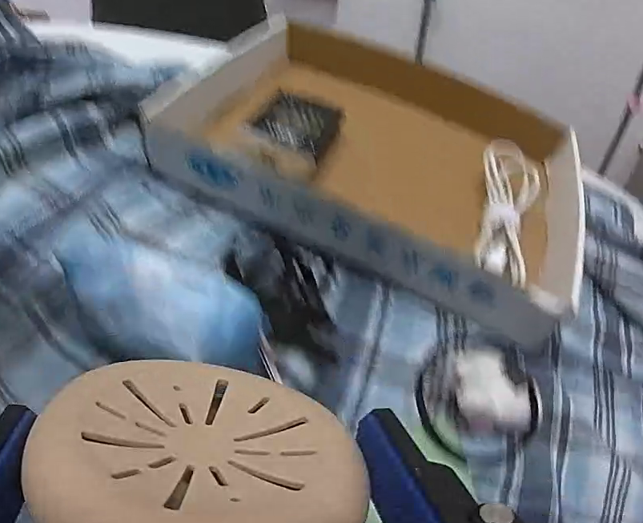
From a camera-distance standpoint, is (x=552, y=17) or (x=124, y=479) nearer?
(x=124, y=479)

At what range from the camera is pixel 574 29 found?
3.474 feet

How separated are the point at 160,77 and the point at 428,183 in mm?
189

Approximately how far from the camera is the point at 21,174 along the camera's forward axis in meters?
0.244

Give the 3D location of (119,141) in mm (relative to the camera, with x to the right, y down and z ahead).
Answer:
(-126, -79, 290)

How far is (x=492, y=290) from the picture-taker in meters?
0.219

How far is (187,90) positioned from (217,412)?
0.736ft

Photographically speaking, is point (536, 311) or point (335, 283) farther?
point (335, 283)

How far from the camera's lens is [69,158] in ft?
0.876

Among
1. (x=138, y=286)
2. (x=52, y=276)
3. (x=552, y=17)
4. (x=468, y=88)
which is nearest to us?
(x=138, y=286)

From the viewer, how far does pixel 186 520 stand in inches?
3.20

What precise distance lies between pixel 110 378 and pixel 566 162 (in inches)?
12.57

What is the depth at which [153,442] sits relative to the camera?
0.092 meters

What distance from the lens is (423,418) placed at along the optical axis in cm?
18.4

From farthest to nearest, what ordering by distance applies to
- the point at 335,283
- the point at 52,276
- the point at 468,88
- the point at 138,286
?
the point at 468,88 → the point at 335,283 → the point at 52,276 → the point at 138,286

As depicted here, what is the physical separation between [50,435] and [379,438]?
0.233ft

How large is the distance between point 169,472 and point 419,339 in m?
0.159

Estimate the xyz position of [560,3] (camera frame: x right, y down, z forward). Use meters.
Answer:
(0.659, -0.643, 1.035)

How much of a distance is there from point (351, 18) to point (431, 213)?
3.914 feet

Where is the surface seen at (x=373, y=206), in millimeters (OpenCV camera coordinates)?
(31, -31, 283)

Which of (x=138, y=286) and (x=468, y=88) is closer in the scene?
(x=138, y=286)

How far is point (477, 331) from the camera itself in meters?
0.238

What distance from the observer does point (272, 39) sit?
1.150 ft
